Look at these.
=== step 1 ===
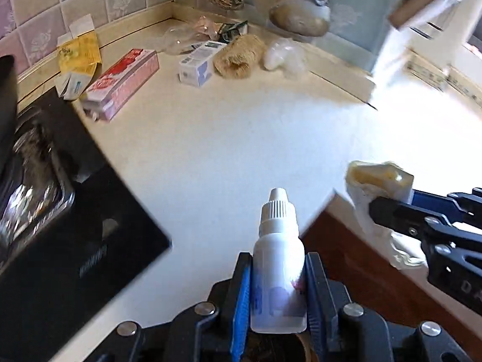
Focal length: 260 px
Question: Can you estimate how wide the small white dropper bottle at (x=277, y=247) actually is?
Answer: 2.3 centimeters

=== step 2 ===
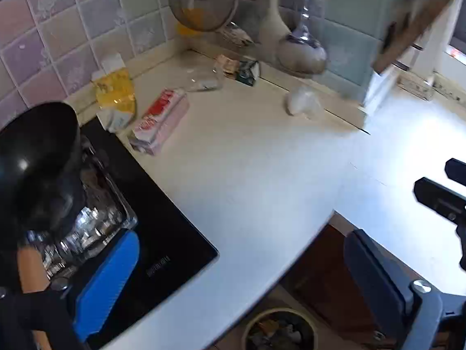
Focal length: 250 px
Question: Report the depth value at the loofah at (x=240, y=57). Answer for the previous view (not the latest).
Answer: 32.8 centimeters

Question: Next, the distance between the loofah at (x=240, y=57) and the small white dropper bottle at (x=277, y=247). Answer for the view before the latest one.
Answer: 31.2 centimeters

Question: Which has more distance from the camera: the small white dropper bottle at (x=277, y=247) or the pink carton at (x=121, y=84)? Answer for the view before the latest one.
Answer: The pink carton

